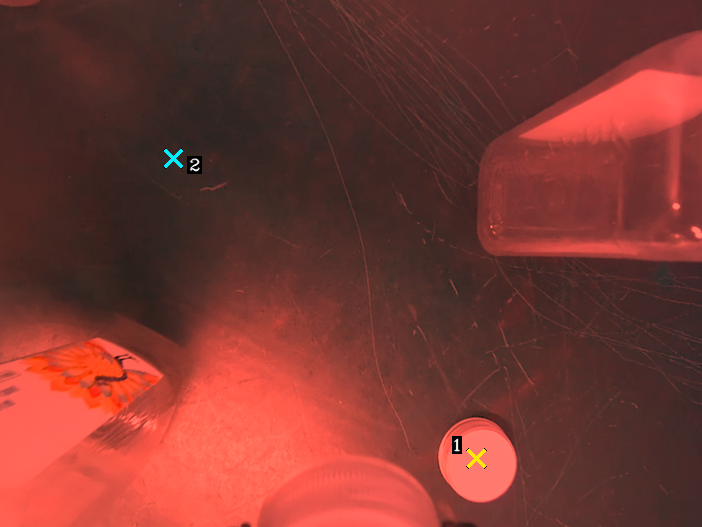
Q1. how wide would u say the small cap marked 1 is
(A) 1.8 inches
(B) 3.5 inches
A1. A

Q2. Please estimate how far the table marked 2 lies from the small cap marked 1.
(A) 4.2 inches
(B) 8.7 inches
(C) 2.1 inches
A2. B

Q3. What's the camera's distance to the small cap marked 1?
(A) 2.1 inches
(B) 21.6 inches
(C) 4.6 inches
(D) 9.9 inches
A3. D

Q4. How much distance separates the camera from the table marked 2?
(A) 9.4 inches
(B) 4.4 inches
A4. A

